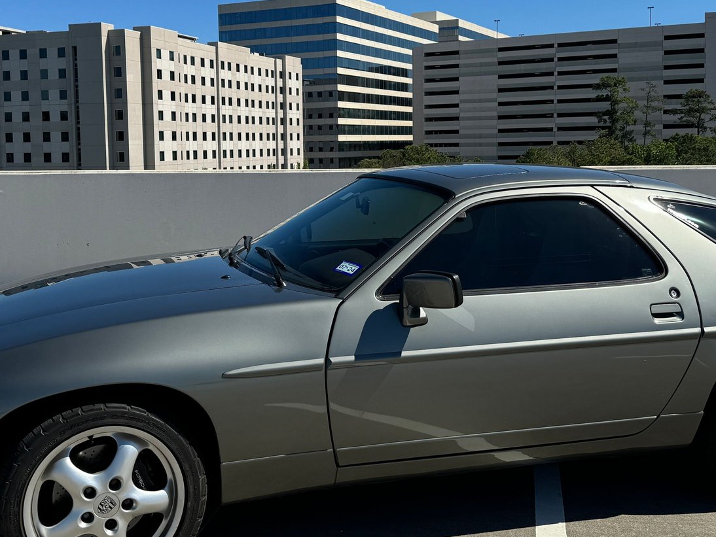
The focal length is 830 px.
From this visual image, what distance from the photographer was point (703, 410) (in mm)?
3533

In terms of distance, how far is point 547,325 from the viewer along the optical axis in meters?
3.24

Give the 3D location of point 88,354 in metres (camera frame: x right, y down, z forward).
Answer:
(-0.91, 0.29, 2.76)

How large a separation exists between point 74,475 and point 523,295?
176 cm

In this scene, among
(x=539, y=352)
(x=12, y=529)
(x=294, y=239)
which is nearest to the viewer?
(x=12, y=529)

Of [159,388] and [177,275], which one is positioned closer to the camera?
[159,388]

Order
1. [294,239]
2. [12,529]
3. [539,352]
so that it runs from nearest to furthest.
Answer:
[12,529], [539,352], [294,239]

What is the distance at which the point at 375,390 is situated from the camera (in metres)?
3.04

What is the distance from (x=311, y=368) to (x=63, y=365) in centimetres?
84

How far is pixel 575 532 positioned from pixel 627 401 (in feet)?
1.88

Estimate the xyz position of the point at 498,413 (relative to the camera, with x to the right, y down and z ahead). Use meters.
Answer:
(0.53, 0.54, 3.22)

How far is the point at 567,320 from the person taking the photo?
3.26m

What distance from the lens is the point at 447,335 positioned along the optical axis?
3.10m

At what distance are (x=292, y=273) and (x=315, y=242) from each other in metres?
0.38

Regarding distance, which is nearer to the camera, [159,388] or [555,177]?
[159,388]

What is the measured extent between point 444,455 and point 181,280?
1244 millimetres

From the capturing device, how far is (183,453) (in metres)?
2.85

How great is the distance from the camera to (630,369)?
11.0ft

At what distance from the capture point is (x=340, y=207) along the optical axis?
3.98 meters

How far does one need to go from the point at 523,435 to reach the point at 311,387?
89 centimetres

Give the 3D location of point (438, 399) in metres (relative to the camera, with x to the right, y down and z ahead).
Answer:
(0.29, 0.48, 3.12)

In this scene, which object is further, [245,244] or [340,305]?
[245,244]

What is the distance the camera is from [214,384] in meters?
2.86
